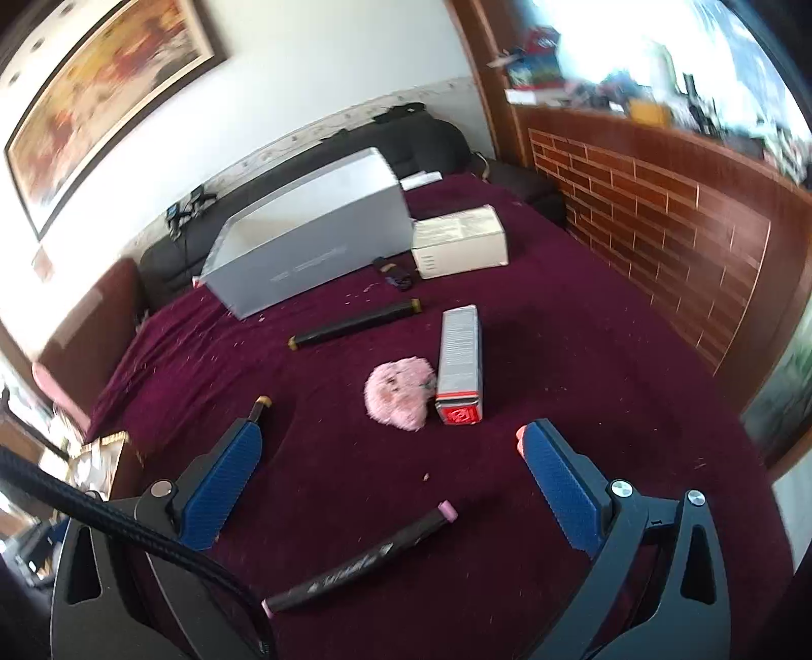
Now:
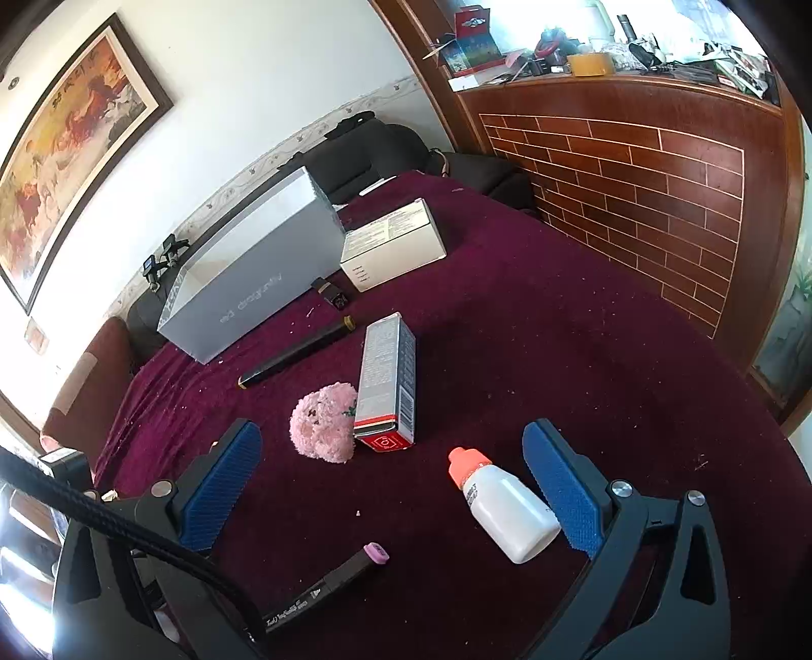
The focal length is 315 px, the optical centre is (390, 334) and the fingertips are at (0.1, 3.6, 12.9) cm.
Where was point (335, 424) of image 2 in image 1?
[414, 393]
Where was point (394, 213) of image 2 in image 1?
[463, 214]
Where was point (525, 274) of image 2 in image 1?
[577, 295]
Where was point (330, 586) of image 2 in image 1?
[402, 541]
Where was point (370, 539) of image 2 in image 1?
[443, 498]
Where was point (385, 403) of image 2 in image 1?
[468, 381]
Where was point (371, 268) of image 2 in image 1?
[440, 260]
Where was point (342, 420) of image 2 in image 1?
[420, 391]
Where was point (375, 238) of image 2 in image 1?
[448, 233]
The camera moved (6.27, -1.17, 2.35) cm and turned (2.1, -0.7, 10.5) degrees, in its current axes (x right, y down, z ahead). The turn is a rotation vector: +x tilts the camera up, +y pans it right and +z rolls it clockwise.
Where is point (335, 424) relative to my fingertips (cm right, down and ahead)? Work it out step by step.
Same point in image 1: (414, 393)
Lens distortion: small
With the camera's turn undone = (414, 393) rotated by (-2.1, 0.7, -10.5) degrees = (430, 399)
Shift in x = 430 - 335 = 95 px
Pixels from centre = 430 - 390 = 40 px
Depth = (focal length * move right - pixels from centre * move ahead) / shift = (315 * 6.27 - 40 * 2.35) / 95 = (1975.05 - 94) / 95 = 1881.05 / 95 = 19.8 cm
Right of the camera ~ -3.6 cm
Down from the camera ~ 5.9 cm
From the fingertips = (right, down, depth) - fingertips = (-3.6, 5.9, 19.8) - (0.1, 3.6, 12.9) = (-3.7, 2.3, 6.9) cm
Between the fingers? no
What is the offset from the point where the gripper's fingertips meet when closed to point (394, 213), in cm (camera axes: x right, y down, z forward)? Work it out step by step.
Same point in image 1: (463, 214)
Lens distortion: too large to triangulate
Depth by eye ~ 33.2 cm
Right of the camera ~ 0.5 cm
Down from the camera ~ -13.5 cm
From the fingertips = (right, down, depth) - fingertips = (0.5, -13.5, 33.2) - (0.1, 3.6, 12.9) = (0.4, -17.1, 20.3) cm
Between the fingers? no
